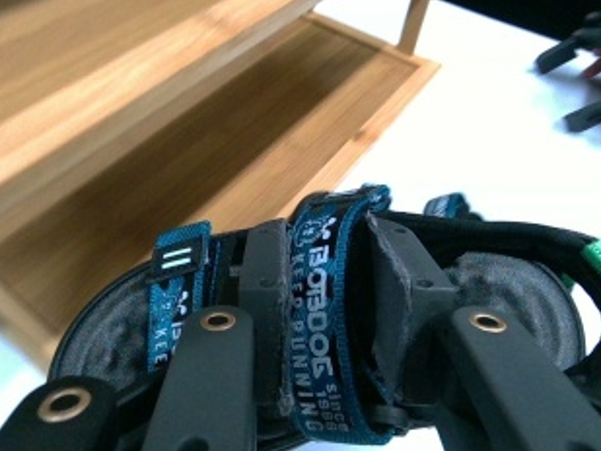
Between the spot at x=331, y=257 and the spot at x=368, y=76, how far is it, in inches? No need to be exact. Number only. 16
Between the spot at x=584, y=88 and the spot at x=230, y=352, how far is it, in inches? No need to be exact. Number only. 22
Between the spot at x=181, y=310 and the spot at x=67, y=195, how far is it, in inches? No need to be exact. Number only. 11
